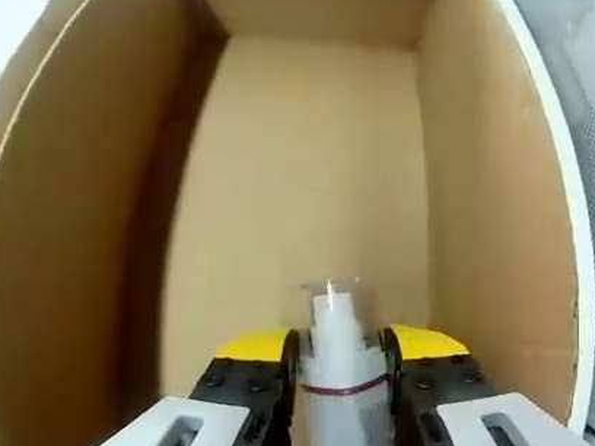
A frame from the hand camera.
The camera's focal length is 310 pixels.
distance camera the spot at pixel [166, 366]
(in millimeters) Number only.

124

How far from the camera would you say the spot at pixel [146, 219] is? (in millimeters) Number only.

142

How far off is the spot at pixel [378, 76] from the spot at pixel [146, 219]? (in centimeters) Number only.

15.0

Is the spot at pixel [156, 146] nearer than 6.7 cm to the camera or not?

no

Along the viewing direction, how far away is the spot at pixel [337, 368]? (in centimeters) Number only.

9.7

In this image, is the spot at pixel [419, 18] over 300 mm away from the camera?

no

